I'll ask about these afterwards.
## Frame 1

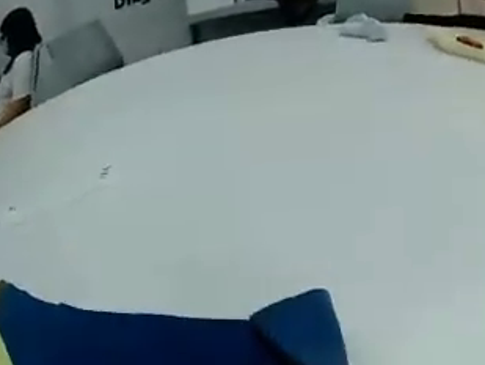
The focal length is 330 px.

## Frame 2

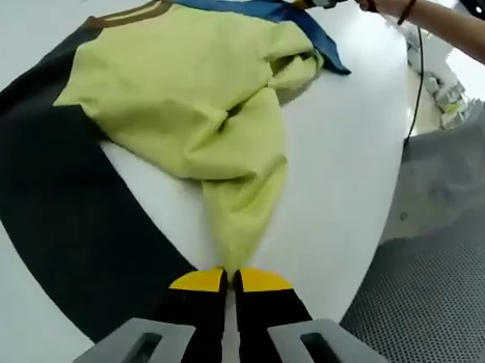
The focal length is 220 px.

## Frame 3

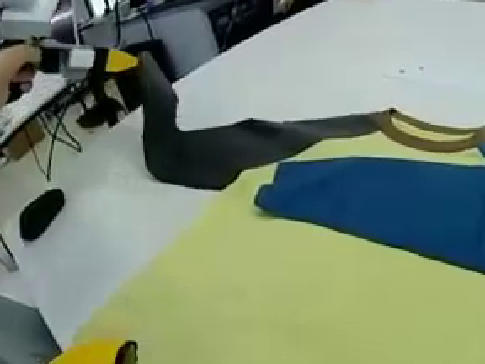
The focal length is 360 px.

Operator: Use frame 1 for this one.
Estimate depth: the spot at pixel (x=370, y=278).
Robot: Its depth is about 22.4 centimetres.
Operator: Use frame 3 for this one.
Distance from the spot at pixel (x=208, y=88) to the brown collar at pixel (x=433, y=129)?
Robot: Approximately 44.3 centimetres.
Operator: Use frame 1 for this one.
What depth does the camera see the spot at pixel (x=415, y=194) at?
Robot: Close to 28.2 centimetres.
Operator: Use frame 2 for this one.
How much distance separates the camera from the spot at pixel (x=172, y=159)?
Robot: The spot at pixel (x=172, y=159) sits about 14.5 centimetres away.
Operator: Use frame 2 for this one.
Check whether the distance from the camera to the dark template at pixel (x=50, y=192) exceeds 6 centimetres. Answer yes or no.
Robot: Yes
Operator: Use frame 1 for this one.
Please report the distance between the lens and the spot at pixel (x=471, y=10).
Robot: Estimated at 77.4 centimetres.
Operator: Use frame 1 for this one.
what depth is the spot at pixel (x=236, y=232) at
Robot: Roughly 29.0 centimetres.
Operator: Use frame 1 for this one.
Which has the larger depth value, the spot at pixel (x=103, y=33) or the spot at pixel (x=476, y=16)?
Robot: The farther one is the spot at pixel (x=103, y=33).
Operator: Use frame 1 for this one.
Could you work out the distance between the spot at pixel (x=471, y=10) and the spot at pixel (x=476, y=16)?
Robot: About 3.0 centimetres, straight-line.
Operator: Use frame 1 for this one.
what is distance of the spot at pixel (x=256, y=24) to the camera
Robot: Roughly 189.9 centimetres.
